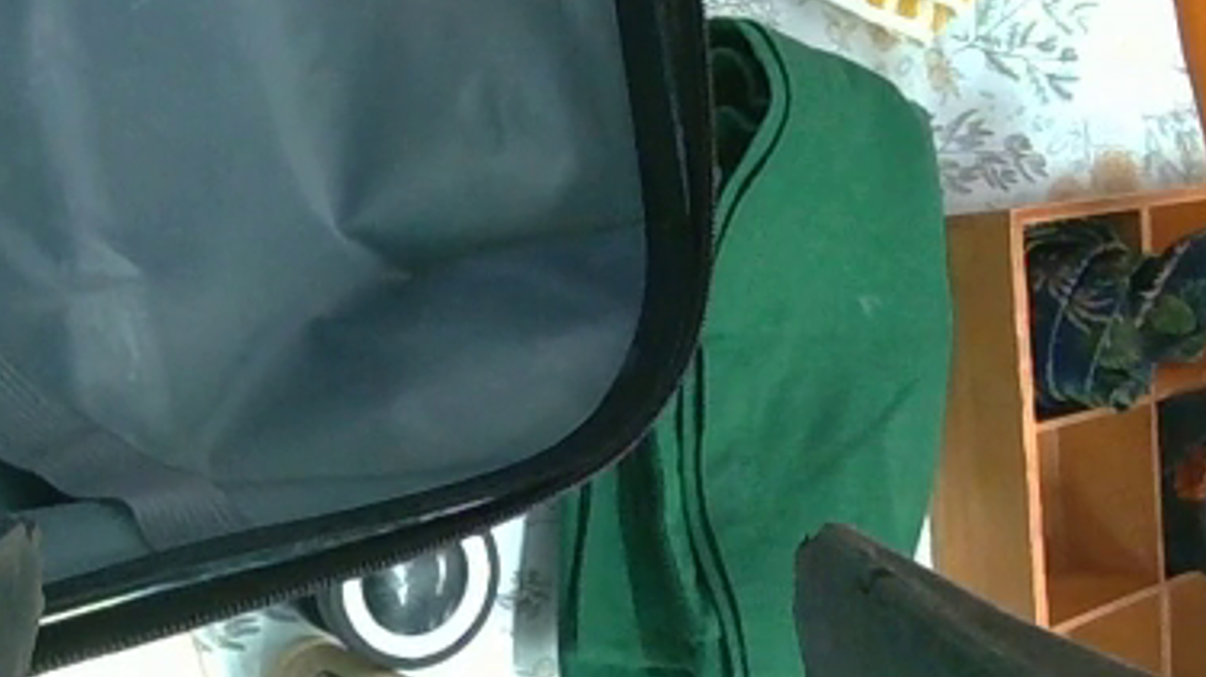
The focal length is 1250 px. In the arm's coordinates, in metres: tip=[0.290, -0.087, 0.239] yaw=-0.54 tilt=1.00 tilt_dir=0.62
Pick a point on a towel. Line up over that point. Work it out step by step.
Towel: pixel (800, 425)
Spot straight below the gripper: (37, 466)
Error right in the picture ≈ 0.268 m
Error up in the picture ≈ 0.006 m
Picture right, in the arm's axes = (cos(yaw), sin(yaw)) = (cos(-0.54), sin(-0.54)) = (0.858, -0.514)
Picture up, in the arm's axes = (-sin(yaw), cos(yaw)) = (0.514, 0.858)
Move = error right × picture right + error up × picture up = 0.268 × (0.858, -0.514) + 0.006 × (0.514, 0.858) = (0.233, -0.133) m
Goal = tip + move = (0.290, -0.087) + (0.233, -0.133) = (0.523, -0.220) m
Length of the move = √(0.233² + (-0.133)²) = 0.268 m
Lined up to begin with (within 0.02 m)? 0.268 ≥ 0.02, so no
